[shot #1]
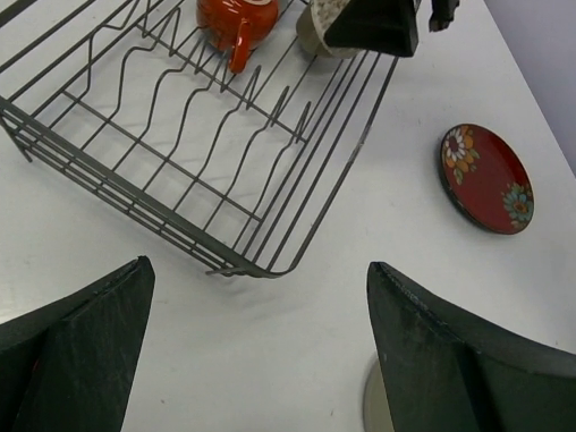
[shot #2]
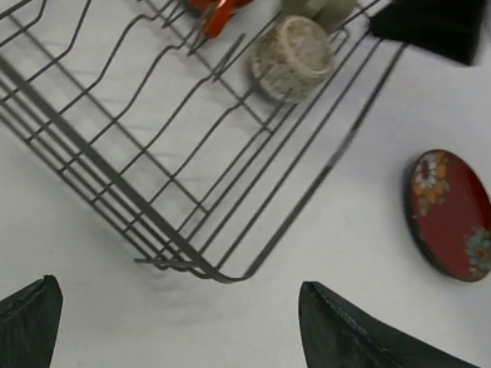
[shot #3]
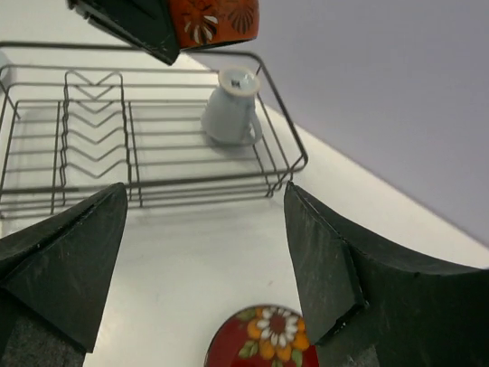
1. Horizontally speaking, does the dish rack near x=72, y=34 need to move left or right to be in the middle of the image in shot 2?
right
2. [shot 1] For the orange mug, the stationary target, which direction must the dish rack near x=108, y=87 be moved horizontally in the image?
right
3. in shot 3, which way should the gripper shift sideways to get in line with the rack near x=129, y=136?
left
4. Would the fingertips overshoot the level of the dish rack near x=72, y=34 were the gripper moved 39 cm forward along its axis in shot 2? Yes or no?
yes
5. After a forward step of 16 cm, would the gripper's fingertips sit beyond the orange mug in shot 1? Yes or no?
no
